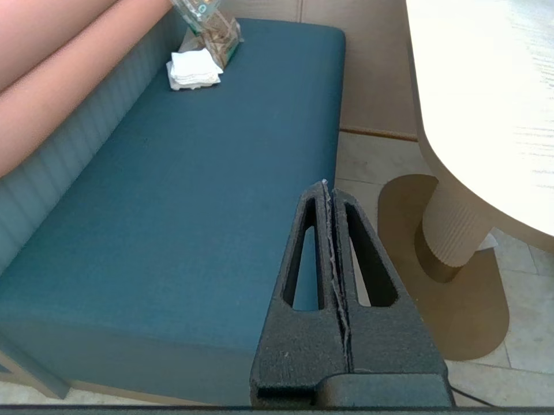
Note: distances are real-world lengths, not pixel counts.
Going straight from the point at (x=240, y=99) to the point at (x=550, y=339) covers 1.173 m.
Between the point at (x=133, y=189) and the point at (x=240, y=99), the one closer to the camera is the point at (x=133, y=189).
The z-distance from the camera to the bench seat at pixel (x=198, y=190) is 0.797 m.
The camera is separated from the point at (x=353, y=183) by 1.576 m.
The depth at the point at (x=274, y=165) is 0.858 m.
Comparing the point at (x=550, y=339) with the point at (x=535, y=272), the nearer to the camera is the point at (x=550, y=339).
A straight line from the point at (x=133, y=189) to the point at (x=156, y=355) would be 0.343 m long.
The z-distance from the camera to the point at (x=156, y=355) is 0.638 m.
